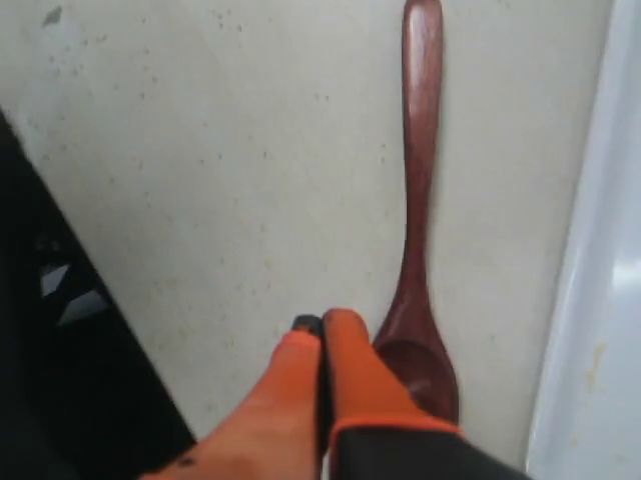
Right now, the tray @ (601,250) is 12.4 cm from the gripper tips.
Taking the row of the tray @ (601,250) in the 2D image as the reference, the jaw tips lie below it.
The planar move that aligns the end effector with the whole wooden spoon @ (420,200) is 3.9 cm right and 1.2 cm up.
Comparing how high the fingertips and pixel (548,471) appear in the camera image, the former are higher.
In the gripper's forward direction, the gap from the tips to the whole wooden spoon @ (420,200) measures 8.5 cm.
